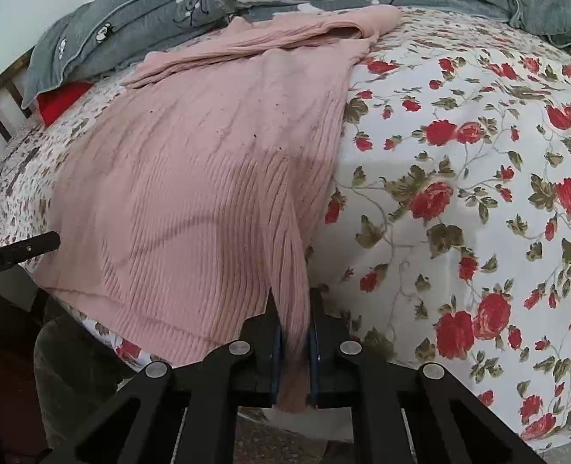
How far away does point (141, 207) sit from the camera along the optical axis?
0.531 feet

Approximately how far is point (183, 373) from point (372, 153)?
120mm

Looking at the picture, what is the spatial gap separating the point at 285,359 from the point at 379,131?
114mm

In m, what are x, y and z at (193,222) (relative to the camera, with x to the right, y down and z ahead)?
(-0.051, -0.005, 0.144)

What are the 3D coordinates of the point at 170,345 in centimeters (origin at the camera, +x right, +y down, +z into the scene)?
(-6.5, 6.3, 13.2)

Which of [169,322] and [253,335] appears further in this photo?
[169,322]

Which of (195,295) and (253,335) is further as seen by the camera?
(195,295)

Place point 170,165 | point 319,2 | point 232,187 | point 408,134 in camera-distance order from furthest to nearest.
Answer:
point 319,2 > point 170,165 > point 232,187 > point 408,134

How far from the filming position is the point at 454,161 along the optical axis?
0.340ft

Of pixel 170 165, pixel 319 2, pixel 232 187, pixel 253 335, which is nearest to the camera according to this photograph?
pixel 253 335

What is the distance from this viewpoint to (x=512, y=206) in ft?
0.29

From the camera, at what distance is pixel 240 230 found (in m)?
0.13

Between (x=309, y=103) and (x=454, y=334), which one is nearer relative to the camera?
(x=454, y=334)

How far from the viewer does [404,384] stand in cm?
6.3

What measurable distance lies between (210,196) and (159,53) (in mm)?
400

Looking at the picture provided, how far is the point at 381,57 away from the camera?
171mm

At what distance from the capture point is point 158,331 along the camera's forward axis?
137mm

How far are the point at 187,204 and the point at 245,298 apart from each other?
0.06m

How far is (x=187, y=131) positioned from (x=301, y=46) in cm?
15.6

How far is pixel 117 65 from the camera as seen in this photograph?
60.7 cm

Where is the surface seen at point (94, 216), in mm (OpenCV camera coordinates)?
(-157, -12, 181)

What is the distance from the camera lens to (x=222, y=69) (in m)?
0.24

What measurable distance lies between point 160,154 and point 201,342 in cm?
12.7
